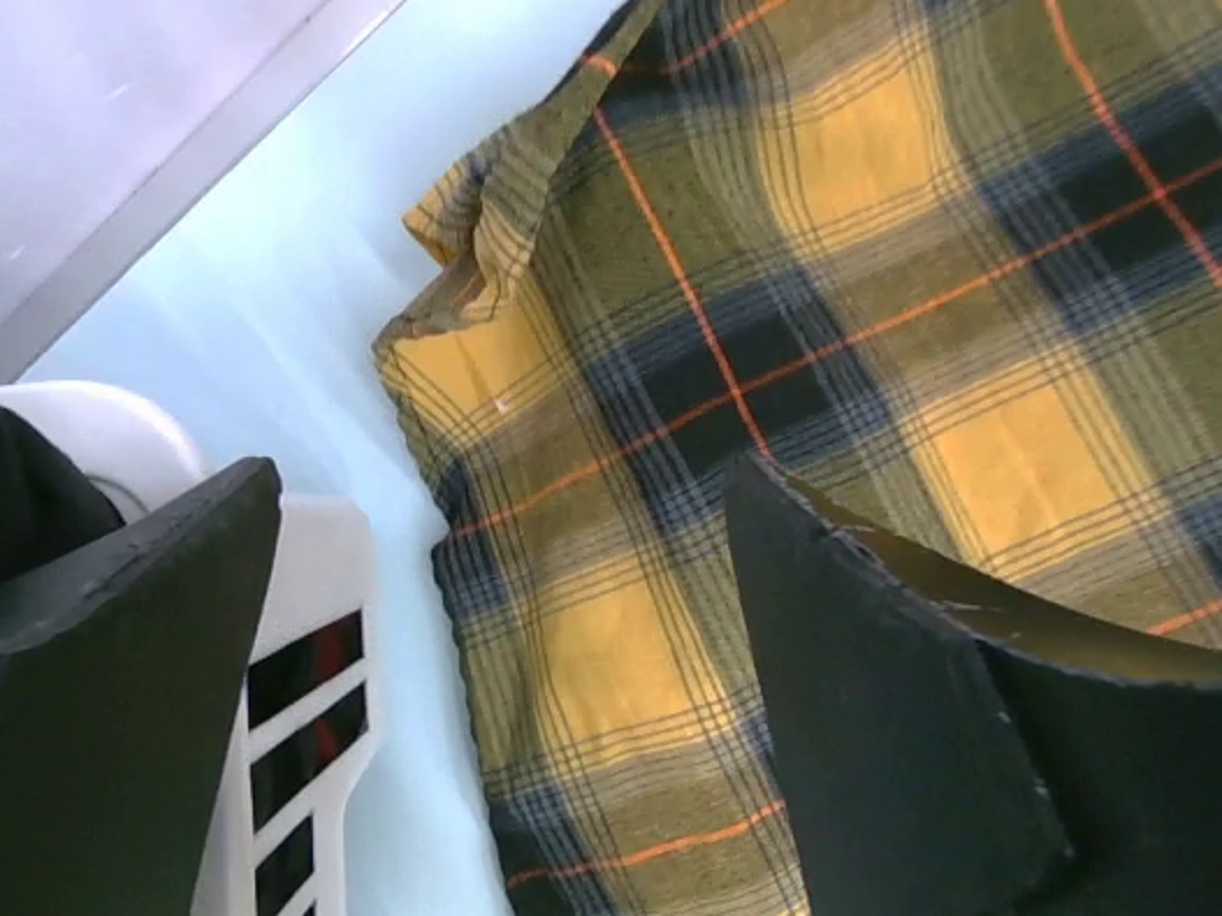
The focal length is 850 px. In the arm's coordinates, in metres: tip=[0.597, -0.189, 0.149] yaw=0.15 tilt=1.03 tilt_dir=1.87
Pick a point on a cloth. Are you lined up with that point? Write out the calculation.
Cloth: at (873, 209)
Where the gripper would land if it went straight down: (587, 466)
Error right in the picture ≈ 0.082 m
Error up in the picture ≈ 0.070 m
Picture right, in the arm's axes = (cos(yaw), sin(yaw)) = (cos(0.15), sin(0.15)) = (0.989, 0.149)
Picture up, in the arm's axes = (-sin(yaw), cos(yaw)) = (-0.149, 0.989)
Move = error right × picture right + error up × picture up = 0.082 × (0.989, 0.149) + 0.070 × (-0.149, 0.989) = (0.071, 0.081) m
Target = tip + move = (0.597, -0.189) + (0.071, 0.081) = (0.668, -0.108) m
Length of the move = √(0.071² + 0.081²) = 0.108 m
Lined up (within 0.02 m)? 0.108 ≥ 0.02, so no
